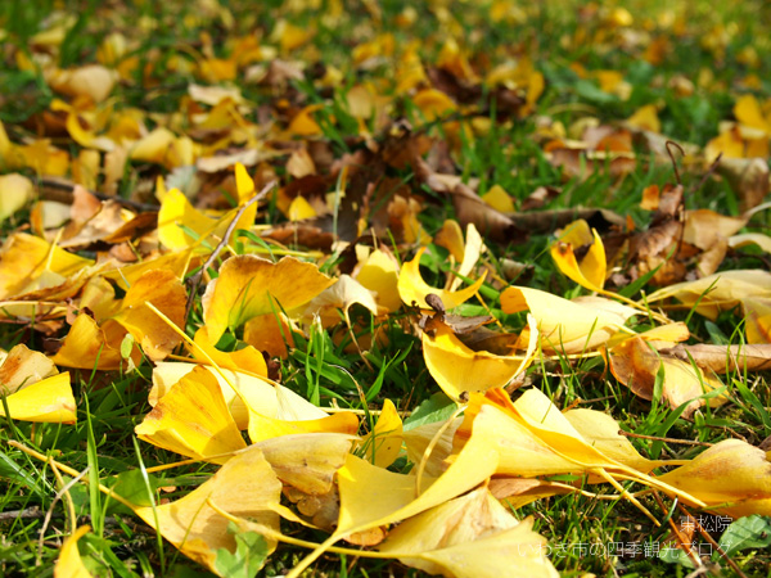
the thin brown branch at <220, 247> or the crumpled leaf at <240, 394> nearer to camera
The crumpled leaf is closest.
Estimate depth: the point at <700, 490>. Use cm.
It's roughly 35.8 centimetres from the lens.
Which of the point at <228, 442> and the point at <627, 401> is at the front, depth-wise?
I'd say the point at <228, 442>.
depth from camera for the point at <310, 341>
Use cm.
About 41.9 centimetres.
